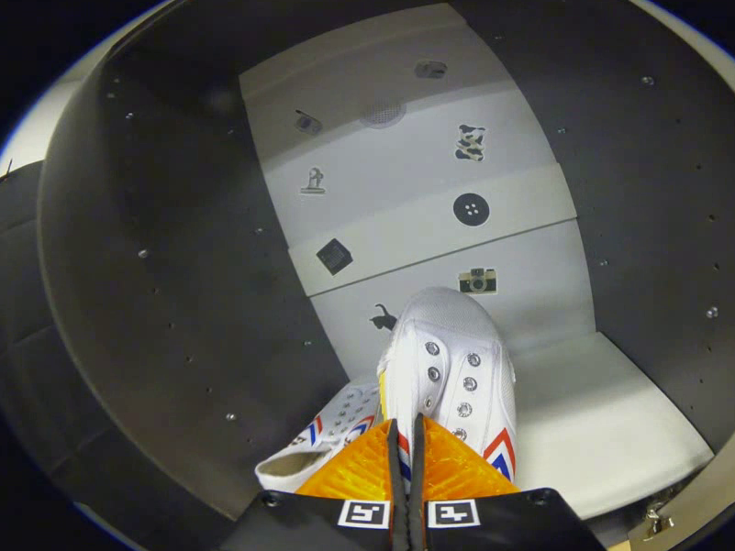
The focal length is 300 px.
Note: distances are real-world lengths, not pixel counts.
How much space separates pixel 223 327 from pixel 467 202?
27.8 centimetres

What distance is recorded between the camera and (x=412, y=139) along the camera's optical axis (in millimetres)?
309

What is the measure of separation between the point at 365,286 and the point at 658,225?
0.987ft

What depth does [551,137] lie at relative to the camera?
247 millimetres

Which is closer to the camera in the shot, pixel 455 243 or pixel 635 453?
pixel 635 453

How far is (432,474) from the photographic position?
83mm

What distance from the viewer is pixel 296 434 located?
9.67 inches

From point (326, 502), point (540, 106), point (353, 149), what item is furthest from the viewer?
point (353, 149)

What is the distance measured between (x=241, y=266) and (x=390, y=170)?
19.8 centimetres

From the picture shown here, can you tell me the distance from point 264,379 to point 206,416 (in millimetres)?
78

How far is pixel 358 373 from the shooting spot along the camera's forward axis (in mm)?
371

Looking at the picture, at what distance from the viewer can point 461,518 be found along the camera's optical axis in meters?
0.050

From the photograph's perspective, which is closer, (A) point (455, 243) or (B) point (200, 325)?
(B) point (200, 325)

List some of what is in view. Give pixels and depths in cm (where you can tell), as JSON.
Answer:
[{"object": "open shoe cabinet", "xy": [183, 260], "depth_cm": 22.1}, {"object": "white shelf floor", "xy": [606, 416], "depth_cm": 15.5}, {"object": "pale back wall", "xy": [413, 196], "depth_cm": 32.0}, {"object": "white shoe", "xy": [450, 361]}]

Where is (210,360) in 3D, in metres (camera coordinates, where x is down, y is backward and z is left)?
(0.073, -0.208, 0.128)

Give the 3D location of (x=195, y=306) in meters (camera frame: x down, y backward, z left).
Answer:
(0.025, -0.217, 0.142)

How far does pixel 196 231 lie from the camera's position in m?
0.244

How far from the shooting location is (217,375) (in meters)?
0.208
